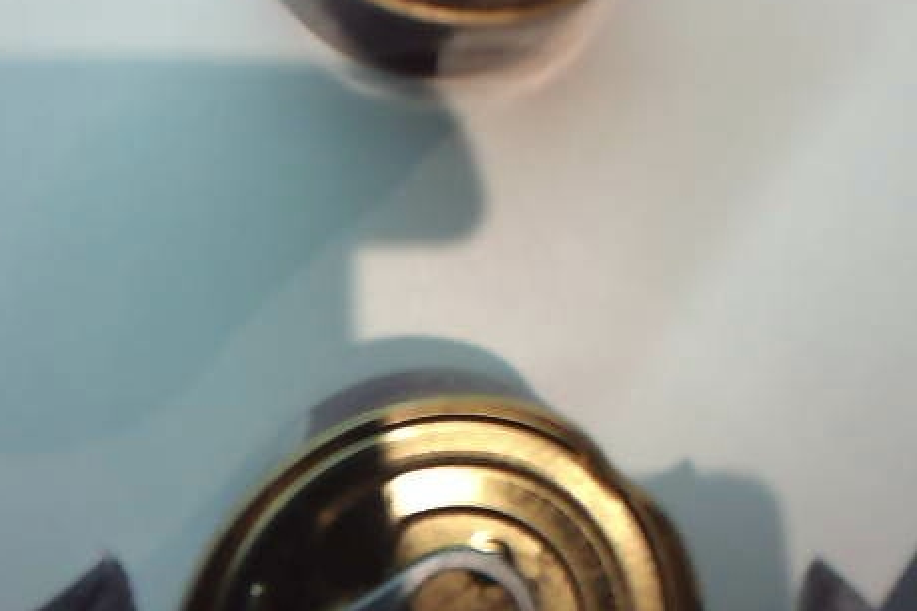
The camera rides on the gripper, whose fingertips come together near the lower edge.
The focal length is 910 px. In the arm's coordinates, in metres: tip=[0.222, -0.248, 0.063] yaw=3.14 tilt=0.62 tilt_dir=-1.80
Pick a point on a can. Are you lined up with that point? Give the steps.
Can: pixel (451, 553)
Where the gripper would land, going straight down: (462, 595)
Error right in the image ≈ -0.001 m
Error up in the image ≈ 0.004 m
Image right, in the arm's axes = (cos(yaw), sin(yaw)) = (cos(3.14), sin(3.14)) = (-1.000, 0.002)
Image up, in the arm's axes = (-sin(yaw), cos(yaw)) = (-0.002, -1.000)
Move = error right · image right + error up · image up = -0.001 · (-1.000, 0.002) + 0.004 · (-0.002, -1.000) = (0.001, -0.004) m
Goal = tip + move = (0.222, -0.248) + (0.001, -0.004) = (0.223, -0.252) m
Distance to move = √(0.001² + (-0.004)²) = 0.004 m
Lined up (within 0.02 m)? 0.004 < 0.02, so yes
